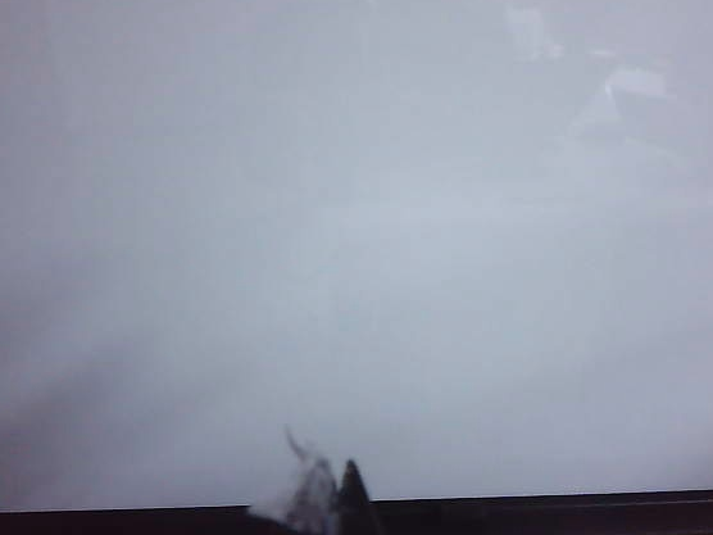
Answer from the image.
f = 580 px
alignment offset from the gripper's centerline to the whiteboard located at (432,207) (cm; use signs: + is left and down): [-3, 7]
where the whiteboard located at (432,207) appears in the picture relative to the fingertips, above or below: above
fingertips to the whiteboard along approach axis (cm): 25
